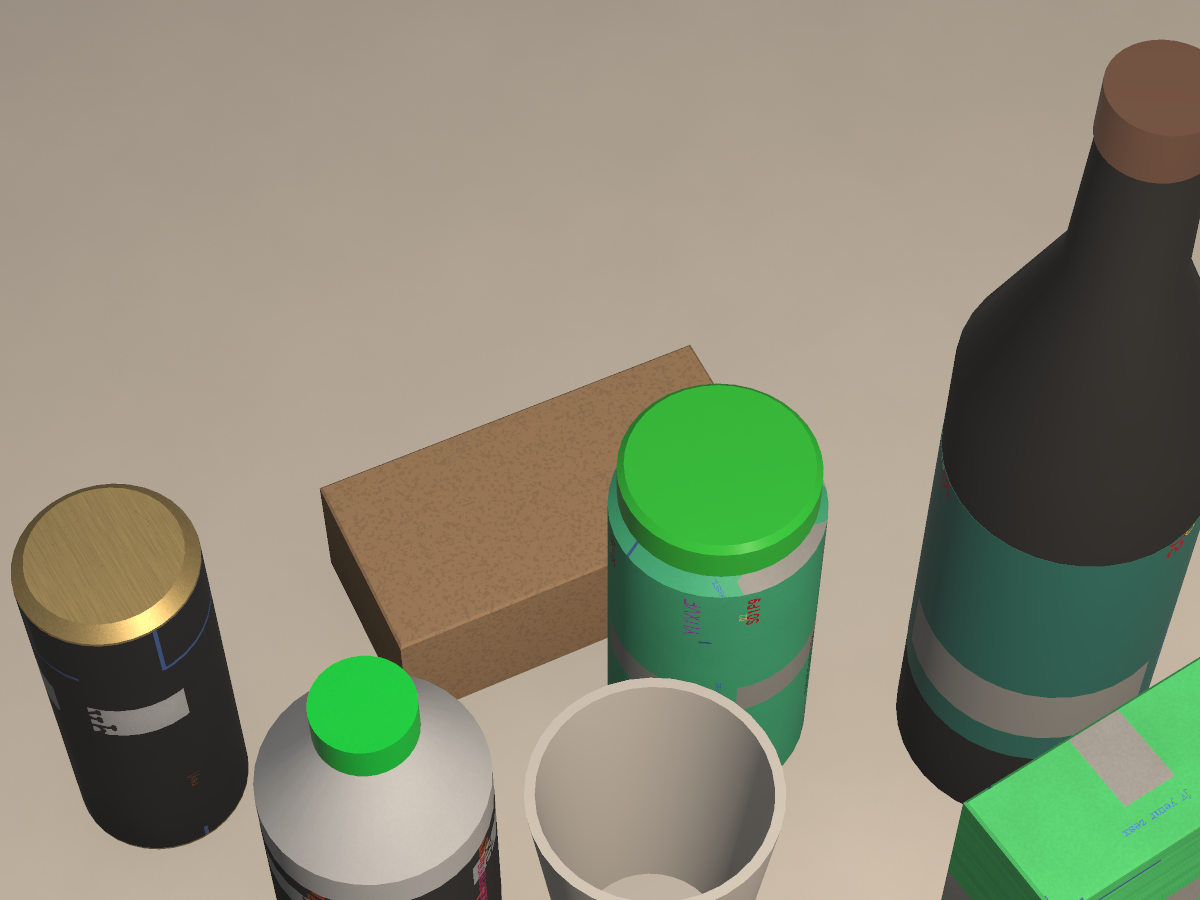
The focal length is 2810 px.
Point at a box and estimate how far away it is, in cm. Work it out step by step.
Position in the image: (494, 534)
Opposite edges: (501, 418), (588, 644)
Size in pixels = √((588 - 501)² + (644 - 418)²) = 242 px
True size ≈ 7.9 cm
Depth = focal length · true size / size in pixels = 2810 · 7.9 / 242 = 91.7 cm
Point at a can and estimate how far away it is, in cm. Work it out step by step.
Position in the image: (133, 662)
Opposite edges: (46, 688), (222, 644)
Size in pixels = √((222 - 46)² + (688 - 644)²) = 181 px
True size ≈ 5.2 cm
Depth = focal length · true size / size in pixels = 2810 · 5.2 / 181 = 80.7 cm
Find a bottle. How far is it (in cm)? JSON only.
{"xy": [1068, 456], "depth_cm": 72.7}
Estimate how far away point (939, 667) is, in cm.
84.0
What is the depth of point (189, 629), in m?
0.79
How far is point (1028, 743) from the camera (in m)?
0.84
